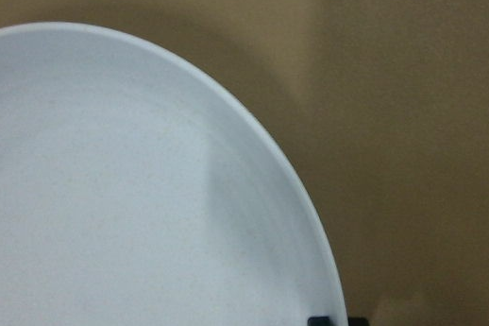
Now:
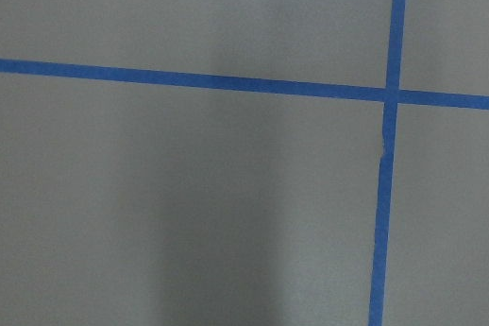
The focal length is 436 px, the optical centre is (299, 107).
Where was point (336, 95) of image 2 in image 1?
out of view
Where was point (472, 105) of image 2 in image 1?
out of view
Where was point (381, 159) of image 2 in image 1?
out of view
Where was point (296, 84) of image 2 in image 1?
out of view
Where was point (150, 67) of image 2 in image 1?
out of view
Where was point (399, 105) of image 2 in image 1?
out of view
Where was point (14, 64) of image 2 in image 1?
out of view
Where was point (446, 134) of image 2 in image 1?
out of view
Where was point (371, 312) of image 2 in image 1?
out of view
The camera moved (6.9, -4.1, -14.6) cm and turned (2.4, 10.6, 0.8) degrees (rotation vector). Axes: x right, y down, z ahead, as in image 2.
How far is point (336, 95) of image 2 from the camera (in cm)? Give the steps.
Same point in image 1: out of view, so can't triangulate
Depth by eye ≈ 32.3 cm
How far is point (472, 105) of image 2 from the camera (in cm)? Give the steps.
Same point in image 1: out of view, so can't triangulate
Depth by eye ≈ 32.2 cm
